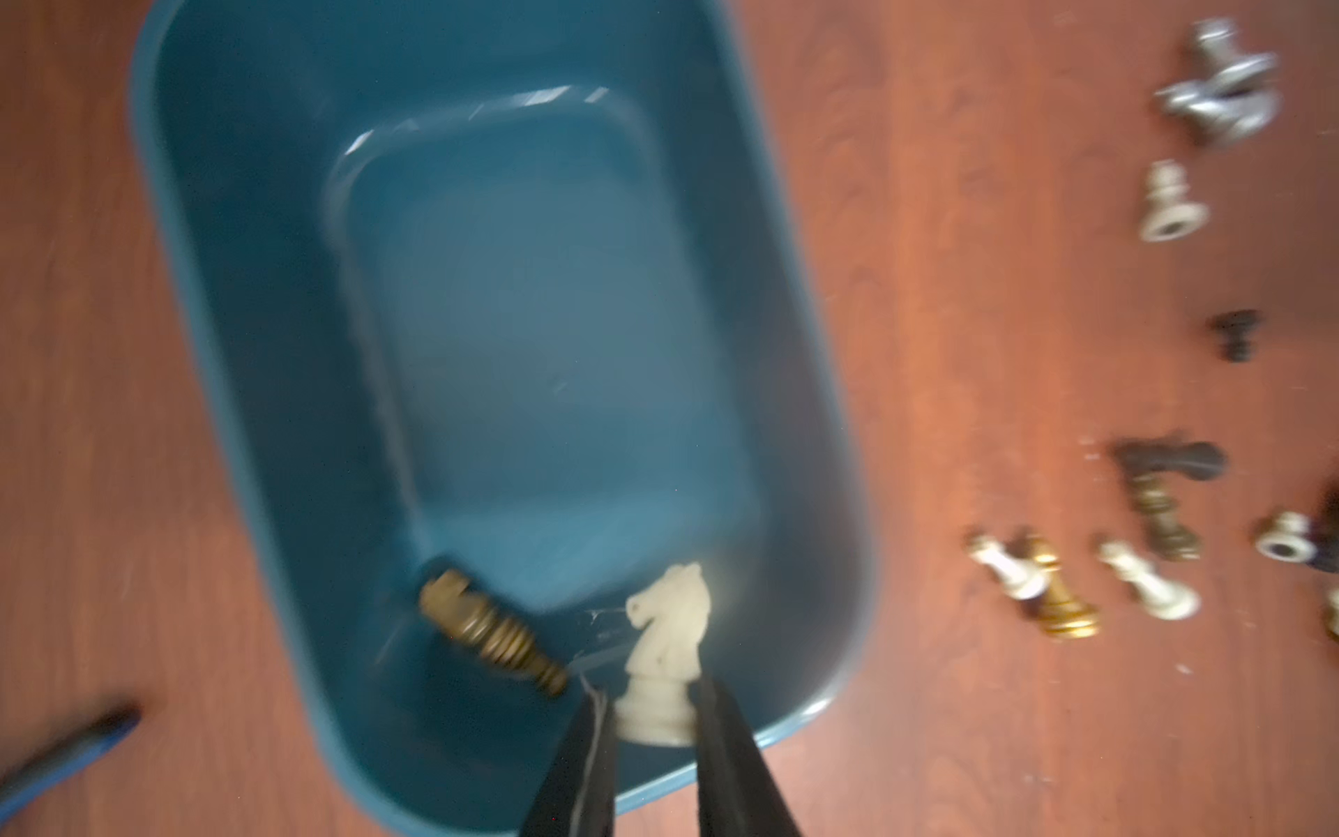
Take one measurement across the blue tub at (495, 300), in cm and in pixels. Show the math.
Real size ≈ 16.4 cm
Edges: (223, 448), (803, 283)
Size in the image = √((803 − 223)² + (448 − 283)²) = 603 px
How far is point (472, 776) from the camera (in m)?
0.15
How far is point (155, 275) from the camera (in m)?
0.18
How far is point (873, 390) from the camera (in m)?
0.22
